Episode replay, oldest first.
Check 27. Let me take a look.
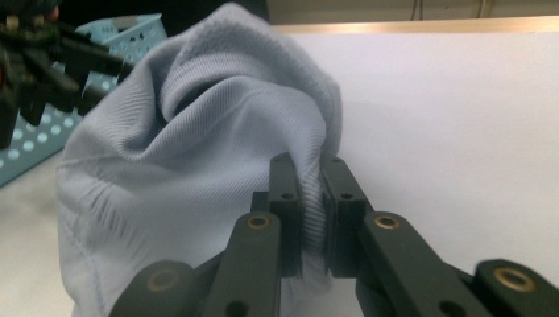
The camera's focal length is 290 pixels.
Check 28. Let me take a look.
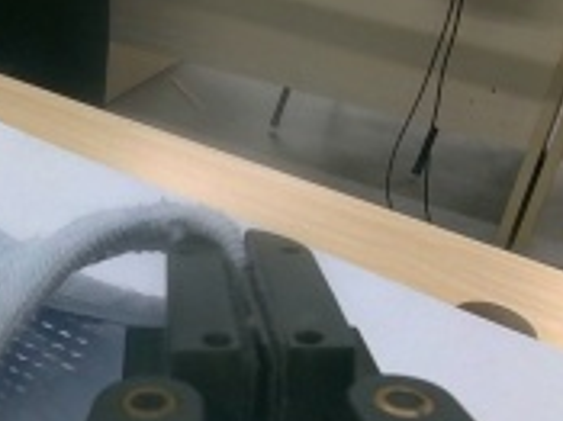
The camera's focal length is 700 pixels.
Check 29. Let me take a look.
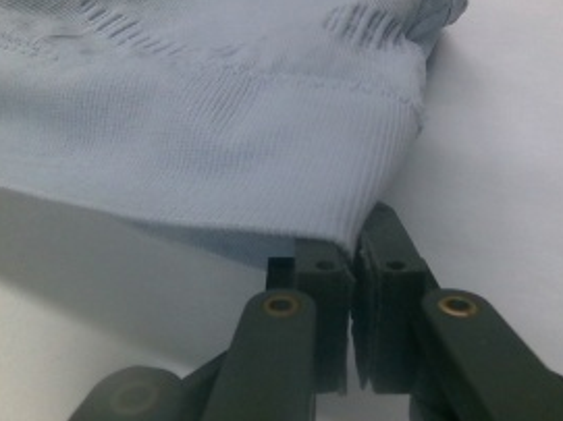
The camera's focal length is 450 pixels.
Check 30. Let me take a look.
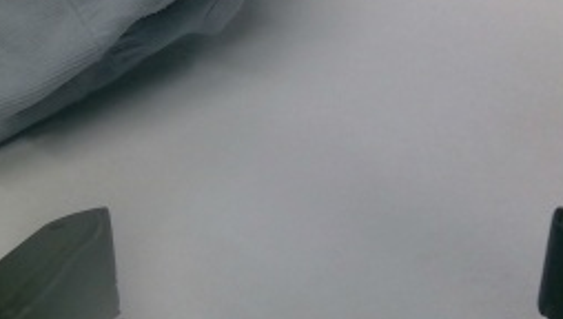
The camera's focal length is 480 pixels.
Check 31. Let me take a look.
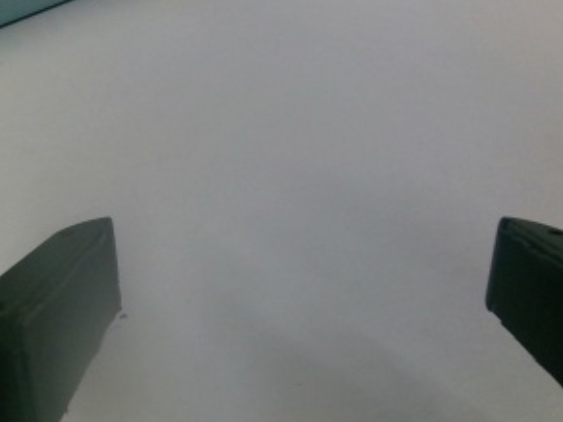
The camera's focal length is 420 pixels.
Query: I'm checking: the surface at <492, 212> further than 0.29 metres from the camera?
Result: No
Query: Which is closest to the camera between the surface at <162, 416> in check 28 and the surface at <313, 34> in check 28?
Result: The surface at <162, 416> in check 28
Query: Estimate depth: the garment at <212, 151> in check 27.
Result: 0.131 metres
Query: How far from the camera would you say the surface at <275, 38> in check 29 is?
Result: 0.148 metres
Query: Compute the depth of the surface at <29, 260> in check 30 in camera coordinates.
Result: 0.071 metres
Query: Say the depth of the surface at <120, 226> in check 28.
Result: 0.101 metres
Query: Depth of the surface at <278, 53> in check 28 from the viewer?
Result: 1.621 metres
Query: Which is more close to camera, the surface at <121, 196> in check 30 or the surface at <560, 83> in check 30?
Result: The surface at <121, 196> in check 30
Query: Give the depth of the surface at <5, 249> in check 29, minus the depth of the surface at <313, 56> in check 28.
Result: -1.422 metres
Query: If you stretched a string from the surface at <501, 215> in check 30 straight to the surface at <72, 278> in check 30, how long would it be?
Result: 0.152 metres
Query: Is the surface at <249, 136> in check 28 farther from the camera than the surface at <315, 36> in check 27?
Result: Yes
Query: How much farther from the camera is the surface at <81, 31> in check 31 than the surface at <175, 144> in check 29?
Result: 0.162 metres
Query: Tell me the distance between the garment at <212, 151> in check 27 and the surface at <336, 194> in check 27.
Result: 0.071 metres
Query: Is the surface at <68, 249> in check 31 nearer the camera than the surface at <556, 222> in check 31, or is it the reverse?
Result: The surface at <68, 249> in check 31
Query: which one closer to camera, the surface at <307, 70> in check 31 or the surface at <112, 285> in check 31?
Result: The surface at <112, 285> in check 31
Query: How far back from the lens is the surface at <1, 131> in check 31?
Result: 0.217 metres
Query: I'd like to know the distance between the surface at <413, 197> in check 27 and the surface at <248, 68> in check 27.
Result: 0.126 metres
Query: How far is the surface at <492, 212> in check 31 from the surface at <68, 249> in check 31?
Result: 0.155 metres
